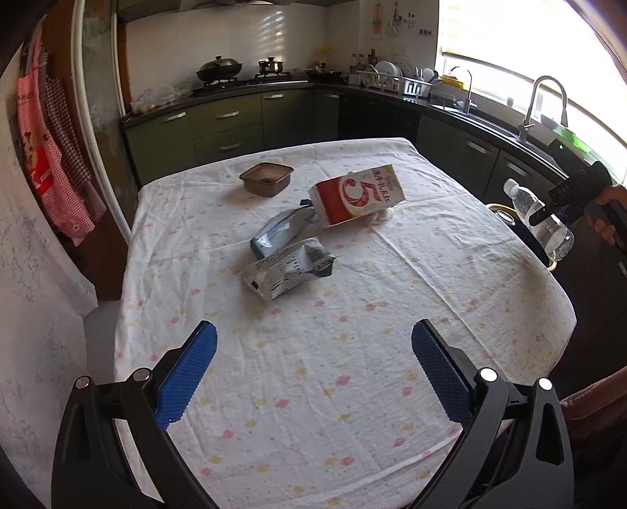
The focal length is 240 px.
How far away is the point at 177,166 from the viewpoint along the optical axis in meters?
1.255

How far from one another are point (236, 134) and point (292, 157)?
3.801 ft

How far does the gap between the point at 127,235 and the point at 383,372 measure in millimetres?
1071

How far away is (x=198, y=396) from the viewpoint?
0.154 metres

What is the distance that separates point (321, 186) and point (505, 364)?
0.912ft

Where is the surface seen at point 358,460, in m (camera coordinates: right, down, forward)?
(0.034, 0.144, 0.124)

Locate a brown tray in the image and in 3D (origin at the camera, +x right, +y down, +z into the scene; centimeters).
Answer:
(265, 179), at (-7.1, -12.5, 36.5)

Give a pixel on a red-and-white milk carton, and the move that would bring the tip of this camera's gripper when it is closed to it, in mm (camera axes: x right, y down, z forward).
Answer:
[357,199], offset (55, -103, 143)

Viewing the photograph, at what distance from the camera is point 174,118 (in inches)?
41.89

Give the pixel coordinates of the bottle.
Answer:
[545, 225]

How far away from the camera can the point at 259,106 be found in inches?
50.58

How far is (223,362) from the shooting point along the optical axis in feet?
0.584

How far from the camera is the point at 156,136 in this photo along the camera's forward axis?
1065 millimetres

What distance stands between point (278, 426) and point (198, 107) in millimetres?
1525

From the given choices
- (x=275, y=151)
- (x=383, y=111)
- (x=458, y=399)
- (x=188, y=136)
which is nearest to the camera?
(x=458, y=399)

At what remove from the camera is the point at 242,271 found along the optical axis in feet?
0.818

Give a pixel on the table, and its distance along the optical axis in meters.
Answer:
[353, 391], 0.164 meters

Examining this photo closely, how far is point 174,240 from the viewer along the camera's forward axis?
0.931 feet

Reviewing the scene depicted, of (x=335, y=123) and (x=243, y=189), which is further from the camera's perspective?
(x=335, y=123)

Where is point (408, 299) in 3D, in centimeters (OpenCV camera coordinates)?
(9.8, 4.2, 22.5)

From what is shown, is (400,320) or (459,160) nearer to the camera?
(400,320)

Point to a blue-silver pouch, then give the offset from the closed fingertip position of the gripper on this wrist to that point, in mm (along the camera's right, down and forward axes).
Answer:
(280, 230), offset (-32, -65, 132)

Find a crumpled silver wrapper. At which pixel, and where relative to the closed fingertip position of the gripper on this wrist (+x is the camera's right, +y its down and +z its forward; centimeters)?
[289,269], offset (-1.8, -2.5, 8.3)
